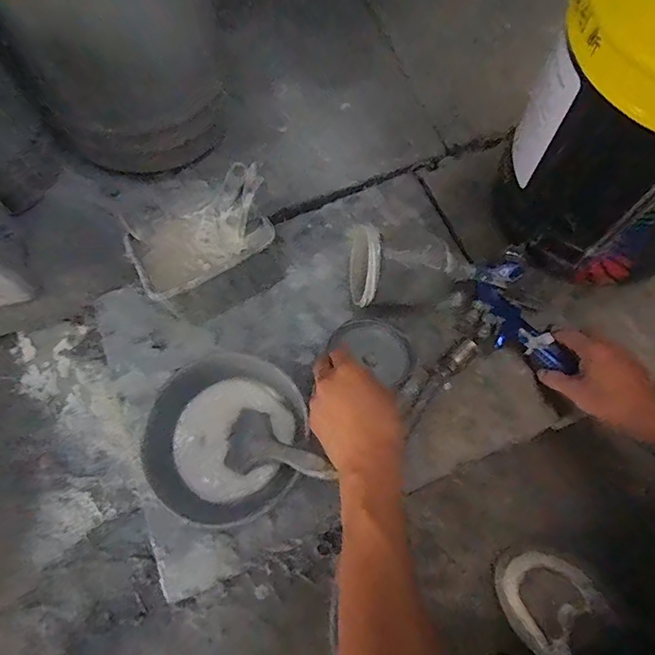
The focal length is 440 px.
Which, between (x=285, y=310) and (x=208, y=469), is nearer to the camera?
(x=208, y=469)

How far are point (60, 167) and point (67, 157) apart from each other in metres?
0.017

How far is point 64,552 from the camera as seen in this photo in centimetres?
54.5

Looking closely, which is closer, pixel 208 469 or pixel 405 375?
pixel 208 469

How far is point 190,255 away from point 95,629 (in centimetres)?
45.2

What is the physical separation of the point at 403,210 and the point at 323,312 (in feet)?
0.628

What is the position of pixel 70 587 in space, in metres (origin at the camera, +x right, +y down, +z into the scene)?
(-0.312, 0.316, 0.536)

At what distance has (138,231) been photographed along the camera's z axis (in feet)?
1.636

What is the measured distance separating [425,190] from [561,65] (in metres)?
0.250

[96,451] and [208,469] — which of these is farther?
[96,451]

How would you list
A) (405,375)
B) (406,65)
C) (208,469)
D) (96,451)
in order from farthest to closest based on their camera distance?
(406,65), (96,451), (405,375), (208,469)

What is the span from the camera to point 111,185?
635 mm

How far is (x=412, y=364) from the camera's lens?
1.766ft

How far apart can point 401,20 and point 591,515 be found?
2.523ft

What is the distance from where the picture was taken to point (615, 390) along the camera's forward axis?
0.456 metres

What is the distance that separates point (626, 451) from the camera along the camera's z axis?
52.5cm

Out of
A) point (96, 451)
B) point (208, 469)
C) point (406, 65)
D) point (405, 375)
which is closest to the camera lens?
point (208, 469)

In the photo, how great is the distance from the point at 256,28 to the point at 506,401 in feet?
2.300

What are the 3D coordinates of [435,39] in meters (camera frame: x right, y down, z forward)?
(0.171, -0.458, 0.703)

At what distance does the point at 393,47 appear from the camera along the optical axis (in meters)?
0.713

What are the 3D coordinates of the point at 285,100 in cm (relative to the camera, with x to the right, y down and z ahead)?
(-6.7, -36.2, 70.4)

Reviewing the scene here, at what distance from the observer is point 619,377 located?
0.455 metres

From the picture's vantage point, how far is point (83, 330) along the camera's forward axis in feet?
2.145
